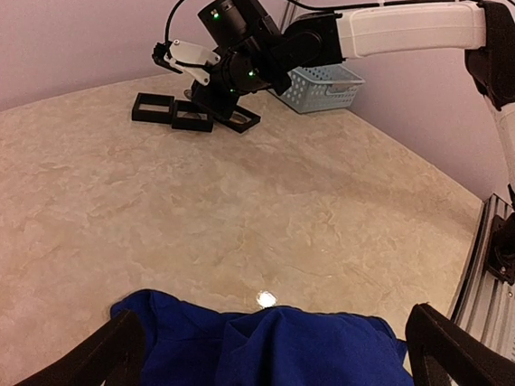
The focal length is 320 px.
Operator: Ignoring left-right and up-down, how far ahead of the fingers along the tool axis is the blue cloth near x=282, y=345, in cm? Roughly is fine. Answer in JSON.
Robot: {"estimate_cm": 5}
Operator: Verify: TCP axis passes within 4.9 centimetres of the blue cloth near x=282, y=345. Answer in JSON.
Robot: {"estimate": false}
